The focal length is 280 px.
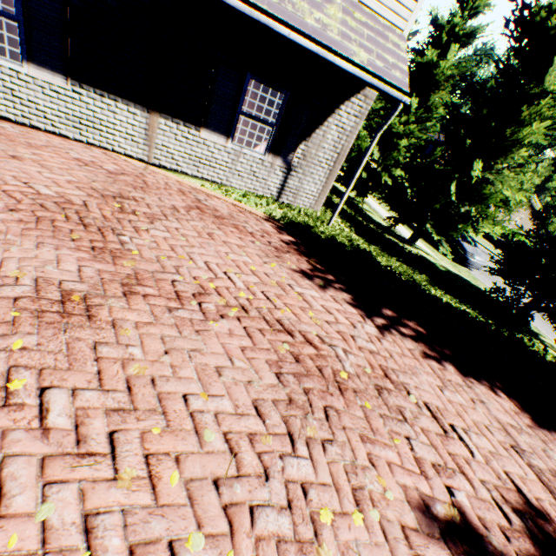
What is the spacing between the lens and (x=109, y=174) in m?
5.59

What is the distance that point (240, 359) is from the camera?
296cm

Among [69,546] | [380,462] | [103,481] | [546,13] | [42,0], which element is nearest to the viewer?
[69,546]

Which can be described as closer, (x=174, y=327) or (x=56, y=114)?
(x=174, y=327)

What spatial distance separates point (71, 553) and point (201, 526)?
691 millimetres

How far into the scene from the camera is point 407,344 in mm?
4359

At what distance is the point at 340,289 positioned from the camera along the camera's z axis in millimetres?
4965

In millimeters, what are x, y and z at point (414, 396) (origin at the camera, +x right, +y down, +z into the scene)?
(1716, 1487, 3486)

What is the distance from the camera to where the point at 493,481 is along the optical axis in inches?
115

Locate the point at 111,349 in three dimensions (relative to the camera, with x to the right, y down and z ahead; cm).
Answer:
(-154, 66, 257)

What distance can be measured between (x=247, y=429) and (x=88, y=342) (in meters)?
1.64

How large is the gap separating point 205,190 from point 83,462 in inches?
226

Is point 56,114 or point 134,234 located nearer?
point 134,234

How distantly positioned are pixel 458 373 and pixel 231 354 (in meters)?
3.57

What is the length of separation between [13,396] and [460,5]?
64.8 ft

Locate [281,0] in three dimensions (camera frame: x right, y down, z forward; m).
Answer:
(0.05, -4.79, 4.79)

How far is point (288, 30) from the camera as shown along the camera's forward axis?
4.67m

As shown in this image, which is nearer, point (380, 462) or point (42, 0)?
point (380, 462)

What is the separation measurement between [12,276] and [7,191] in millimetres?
2051

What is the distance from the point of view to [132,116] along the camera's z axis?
6.17 m

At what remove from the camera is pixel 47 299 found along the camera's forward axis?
2779mm

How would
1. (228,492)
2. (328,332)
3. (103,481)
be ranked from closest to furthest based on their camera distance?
(103,481), (228,492), (328,332)

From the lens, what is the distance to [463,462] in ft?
9.75
